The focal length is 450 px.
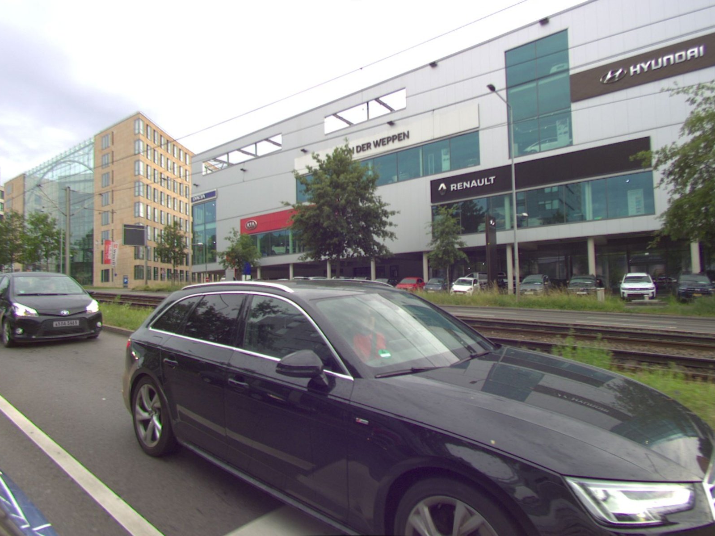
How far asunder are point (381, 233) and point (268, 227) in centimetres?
2281

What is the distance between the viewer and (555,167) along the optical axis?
33294 millimetres

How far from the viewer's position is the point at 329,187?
33.2 meters

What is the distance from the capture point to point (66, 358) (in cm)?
780

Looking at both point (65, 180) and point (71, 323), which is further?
point (65, 180)

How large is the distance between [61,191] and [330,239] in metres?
18.8

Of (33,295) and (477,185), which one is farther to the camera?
(477,185)

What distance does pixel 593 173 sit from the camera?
104 ft

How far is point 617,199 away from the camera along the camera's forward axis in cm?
3075

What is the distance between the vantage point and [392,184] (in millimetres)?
42926

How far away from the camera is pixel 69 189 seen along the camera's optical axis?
30214mm

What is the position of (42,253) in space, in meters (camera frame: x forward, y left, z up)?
(69.49, 48.89, 2.23)

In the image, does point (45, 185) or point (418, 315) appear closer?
point (418, 315)

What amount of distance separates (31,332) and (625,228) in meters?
33.0

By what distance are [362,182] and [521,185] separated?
1249 cm

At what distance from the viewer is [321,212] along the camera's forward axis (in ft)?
108

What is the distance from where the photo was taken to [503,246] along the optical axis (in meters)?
42.9

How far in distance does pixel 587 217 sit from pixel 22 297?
3498cm

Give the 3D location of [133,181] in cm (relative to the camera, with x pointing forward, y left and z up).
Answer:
(7517, 3761, 1414)

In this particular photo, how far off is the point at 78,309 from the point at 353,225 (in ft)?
77.3

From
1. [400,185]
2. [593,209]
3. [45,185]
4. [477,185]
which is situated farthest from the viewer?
[400,185]

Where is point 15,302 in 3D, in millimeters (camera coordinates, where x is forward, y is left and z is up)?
(9037, 6893, -667)

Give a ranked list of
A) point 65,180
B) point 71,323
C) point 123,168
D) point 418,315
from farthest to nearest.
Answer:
point 123,168
point 65,180
point 71,323
point 418,315
